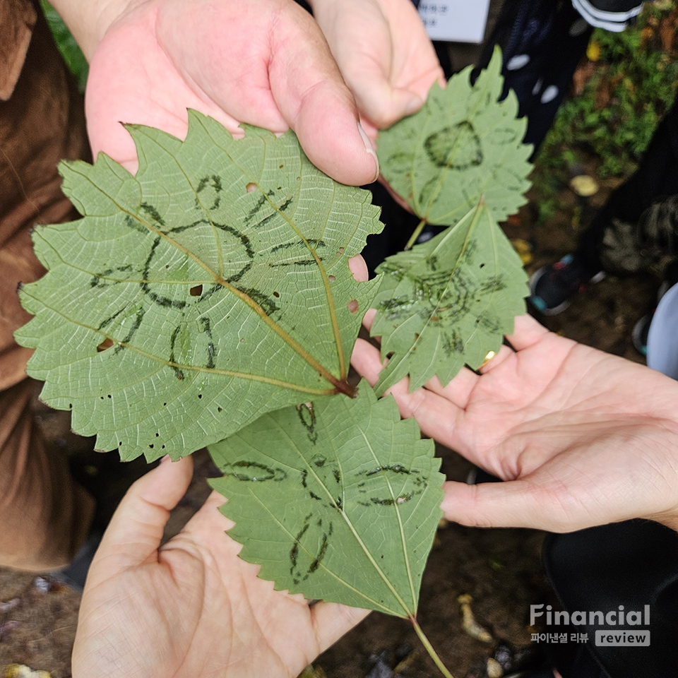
the dark sneaker at (559,284) physical width = 0.10 m
